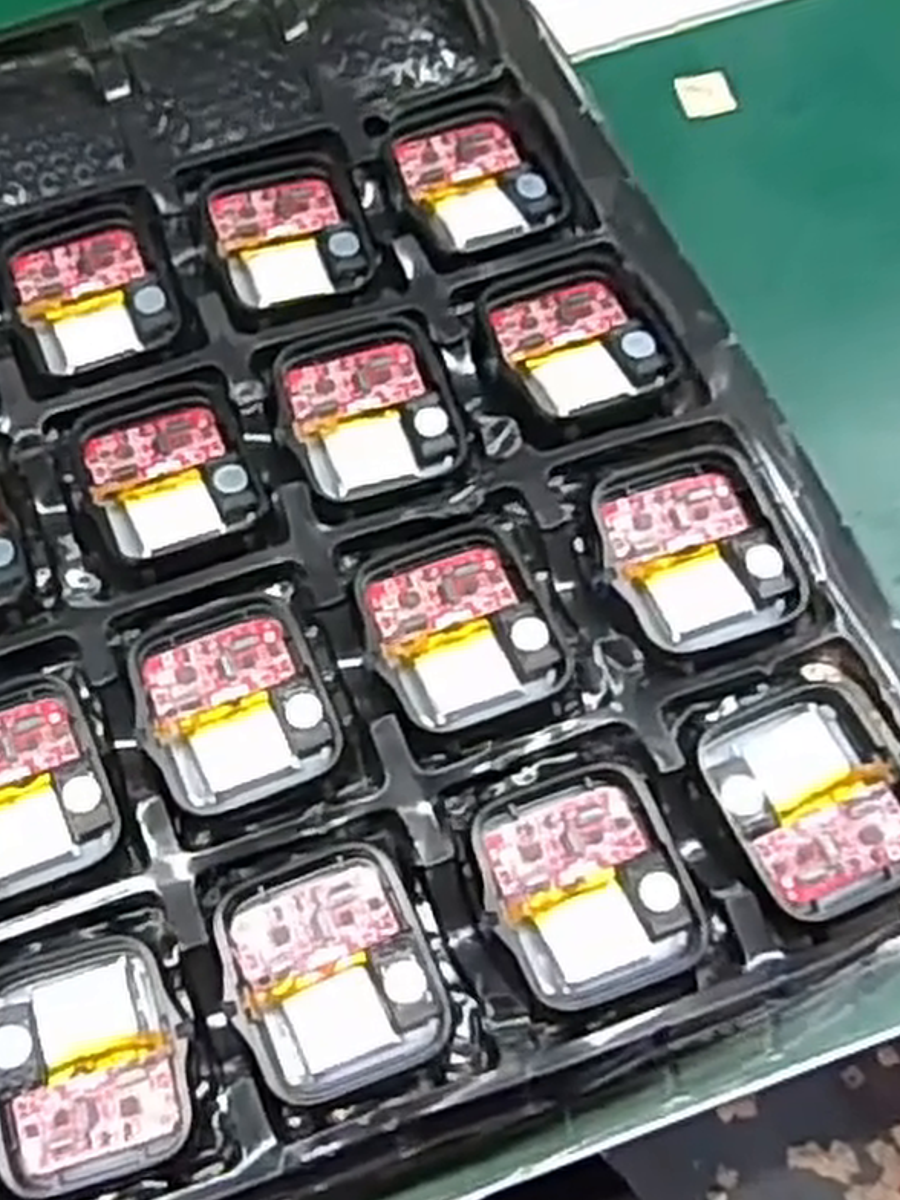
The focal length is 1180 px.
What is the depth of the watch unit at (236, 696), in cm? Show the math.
Edge pixels: (141, 744), (320, 674)
Physical size ≈ 4.0 cm
Apparent size = √((320 - 141)² + (744 - 674)²) = 192 px
Distance from the camera = focal length · physical size / apparent size = 1180 · 4.0 / 192 = 24.6 cm
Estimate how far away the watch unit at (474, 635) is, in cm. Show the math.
Edge pixels: (425, 550), (491, 722)
Physical size ≈ 3.8 cm
Apparent size = √((491 - 425)² + (722 - 550)²) = 184 px
Distance from the camera = focal length · physical size / apparent size = 1180 · 3.8 / 184 = 24.4 cm
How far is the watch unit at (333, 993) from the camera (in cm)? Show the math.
Edge pixels: (286, 879), (370, 1085)
Physical size ≈ 4.2 cm
Apparent size = √((370 - 286)² + (1085 - 879)²) = 222 px
Distance from the camera = focal length · physical size / apparent size = 1180 · 4.2 / 222 = 22.3 cm
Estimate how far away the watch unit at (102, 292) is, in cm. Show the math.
Edge pixels: (18, 321), (157, 275)
Physical size ≈ 3.5 cm
Apparent size = √((157 - 18)² + (321 - 275)²) = 146 px
Distance from the camera = focal length · physical size / apparent size = 1180 · 3.5 / 146 = 28.3 cm
